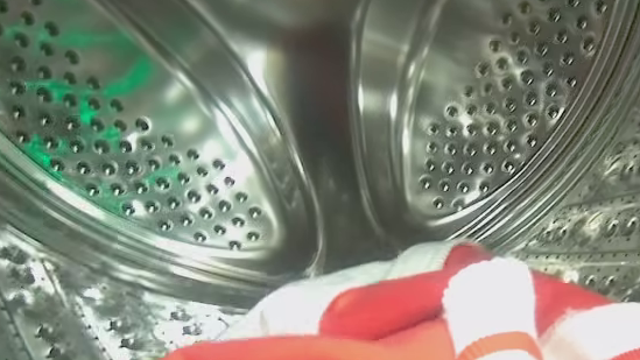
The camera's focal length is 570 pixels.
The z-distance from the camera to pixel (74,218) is 47.8 cm.
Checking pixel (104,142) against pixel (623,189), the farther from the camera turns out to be pixel (104,142).
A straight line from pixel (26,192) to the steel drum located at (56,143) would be 4.2 cm long.
